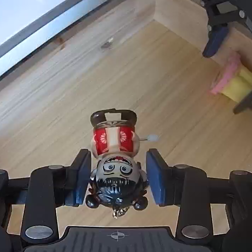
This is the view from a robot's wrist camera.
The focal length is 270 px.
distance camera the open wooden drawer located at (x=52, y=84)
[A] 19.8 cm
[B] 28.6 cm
B
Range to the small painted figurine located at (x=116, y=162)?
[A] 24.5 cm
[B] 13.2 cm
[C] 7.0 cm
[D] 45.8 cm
B
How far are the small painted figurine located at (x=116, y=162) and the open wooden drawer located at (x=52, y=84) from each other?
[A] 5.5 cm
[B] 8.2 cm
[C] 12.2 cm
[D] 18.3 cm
D
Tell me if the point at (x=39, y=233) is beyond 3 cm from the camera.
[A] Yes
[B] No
A
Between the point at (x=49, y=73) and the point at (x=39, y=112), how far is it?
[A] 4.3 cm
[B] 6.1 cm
A
